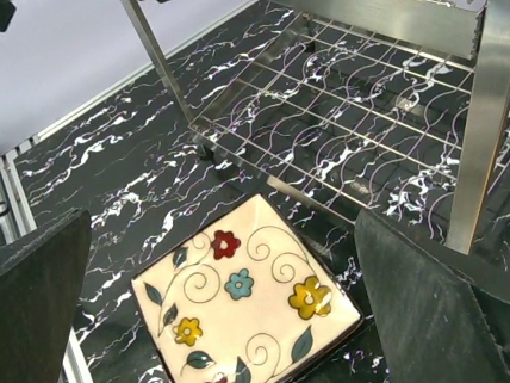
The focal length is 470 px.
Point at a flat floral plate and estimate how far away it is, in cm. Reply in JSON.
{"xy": [247, 315], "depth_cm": 53.1}
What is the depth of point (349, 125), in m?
0.66
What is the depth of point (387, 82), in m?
0.69
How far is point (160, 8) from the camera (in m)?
0.90
